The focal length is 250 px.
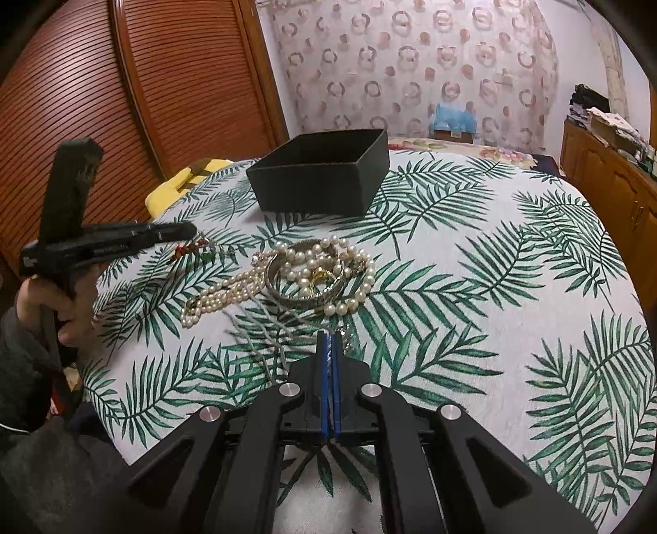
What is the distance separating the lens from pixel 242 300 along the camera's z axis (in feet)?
0.63

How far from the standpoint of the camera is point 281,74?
5.613 ft

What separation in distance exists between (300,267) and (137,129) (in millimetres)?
977

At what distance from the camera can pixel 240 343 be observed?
16.4 cm

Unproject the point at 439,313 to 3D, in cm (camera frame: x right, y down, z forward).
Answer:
(7.2, 2.3, 15.0)

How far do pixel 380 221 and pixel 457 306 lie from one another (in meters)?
0.11

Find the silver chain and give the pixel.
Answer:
[349, 338]

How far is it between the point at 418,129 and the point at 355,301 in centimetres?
211.5

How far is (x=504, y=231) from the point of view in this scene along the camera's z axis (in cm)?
18.9

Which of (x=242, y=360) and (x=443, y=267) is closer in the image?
(x=242, y=360)

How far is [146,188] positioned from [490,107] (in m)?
2.23

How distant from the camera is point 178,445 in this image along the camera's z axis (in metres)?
0.05

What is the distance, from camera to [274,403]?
0.235ft

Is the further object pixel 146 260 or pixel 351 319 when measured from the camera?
pixel 146 260

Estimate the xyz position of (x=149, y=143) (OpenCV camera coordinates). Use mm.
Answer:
(-664, -499, 673)

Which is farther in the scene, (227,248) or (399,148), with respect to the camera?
(399,148)

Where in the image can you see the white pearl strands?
[304, 282]

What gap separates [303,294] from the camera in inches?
6.95

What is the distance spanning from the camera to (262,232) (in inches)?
10.04
